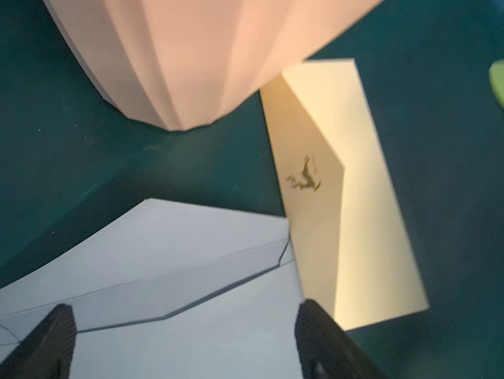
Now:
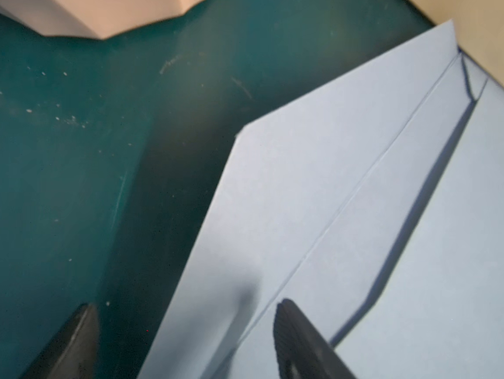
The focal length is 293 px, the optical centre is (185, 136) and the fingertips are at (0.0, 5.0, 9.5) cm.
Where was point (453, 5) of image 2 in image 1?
[294, 213]
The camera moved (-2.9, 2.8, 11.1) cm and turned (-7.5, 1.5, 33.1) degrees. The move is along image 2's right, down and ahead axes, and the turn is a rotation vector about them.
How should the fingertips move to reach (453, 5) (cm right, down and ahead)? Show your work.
Match in image 1: (294, 213)
Lens distortion: small
Without the rotation = (294, 213) rotated by (7.5, -1.5, -33.1) degrees = (298, 107)
Parallax in x = 298 - 453 = -155 px
Pixels from centre = 298 - 185 = 113 px
Depth = (focal length × move right - pixels from centre × move ahead) / parallax = (293 × (-2.9) - 113 × 11.1) / (-155) = (-849.7 - 1254.3) / (-155) = -2104 / (-155) = 13.6 cm
Right of the camera ≈ 12.5 cm
Down from the camera ≈ -5.7 cm
From the fingertips = (right, down, depth) - fingertips = (12.5, -5.7, 13.6) - (0.0, 5.0, 9.5) = (12.5, -10.7, 4.1) cm
Between the fingers? no
